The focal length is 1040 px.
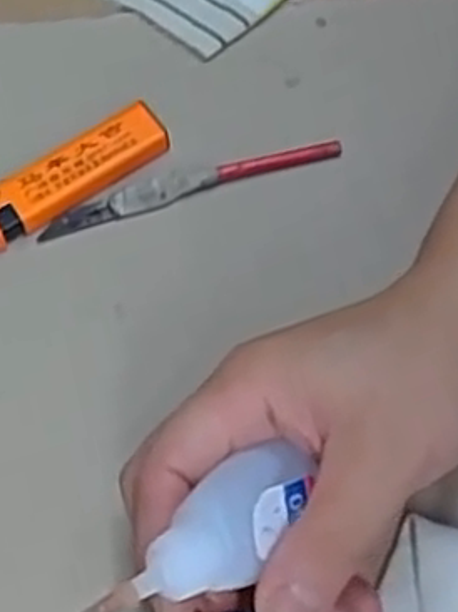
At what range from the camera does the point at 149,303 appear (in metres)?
0.40

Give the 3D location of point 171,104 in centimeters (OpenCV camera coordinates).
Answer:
(-2.4, -8.3, 42.3)

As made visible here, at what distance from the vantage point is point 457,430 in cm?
30.3

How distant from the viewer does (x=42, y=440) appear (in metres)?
0.37

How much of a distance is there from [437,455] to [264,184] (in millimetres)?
146

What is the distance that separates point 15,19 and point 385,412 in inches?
10.06

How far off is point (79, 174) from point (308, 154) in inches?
3.58

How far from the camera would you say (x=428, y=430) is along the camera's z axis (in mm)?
299

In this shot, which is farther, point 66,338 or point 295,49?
point 295,49

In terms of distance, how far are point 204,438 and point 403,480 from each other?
0.06 metres

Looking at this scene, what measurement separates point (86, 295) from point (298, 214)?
0.290ft

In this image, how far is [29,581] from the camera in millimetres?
350

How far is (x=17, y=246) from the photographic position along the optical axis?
399 mm

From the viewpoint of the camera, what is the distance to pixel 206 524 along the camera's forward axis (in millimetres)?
283

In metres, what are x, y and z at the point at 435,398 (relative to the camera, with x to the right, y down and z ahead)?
(0.056, 0.025, 0.302)

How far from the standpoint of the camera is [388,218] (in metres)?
0.41

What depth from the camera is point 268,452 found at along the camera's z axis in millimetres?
304

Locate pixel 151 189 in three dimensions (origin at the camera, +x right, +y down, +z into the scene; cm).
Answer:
(-3.0, -4.5, 40.2)

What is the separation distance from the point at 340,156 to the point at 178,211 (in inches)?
2.68
